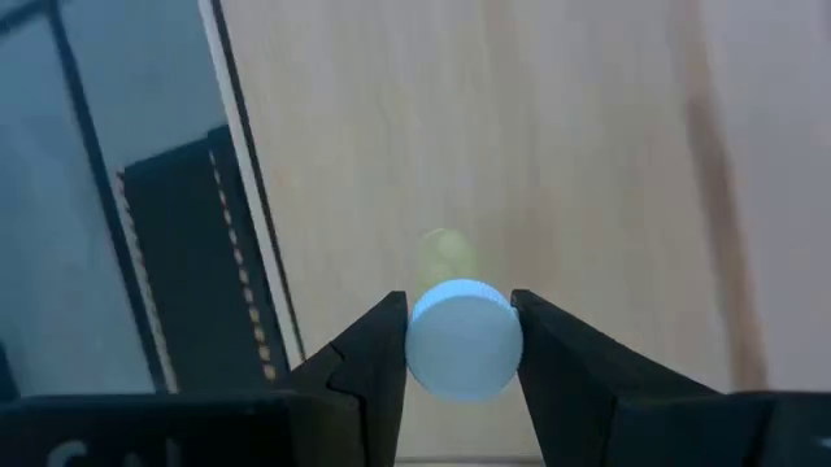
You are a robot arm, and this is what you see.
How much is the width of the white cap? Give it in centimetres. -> 2.4
